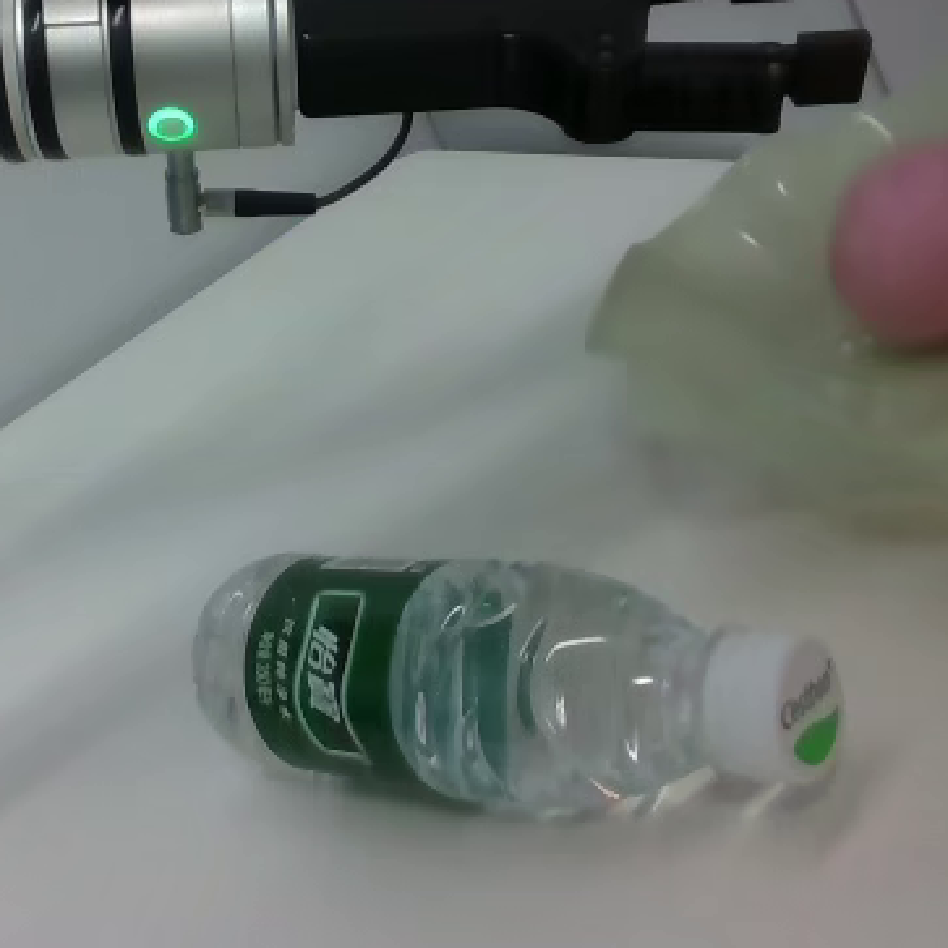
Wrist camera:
**Any idea how wide the bottle at pixel 539,688 is (mm)?**
58

**Any idea how wide the white cap at pixel 769,685 is (mm)?**
30

**How far is the white cap at pixel 769,685 from where the picture was taken (mm)?**
336

**What distance separates the bottle at pixel 539,688 from the white cap at pixel 769,685 (mm)?**
55

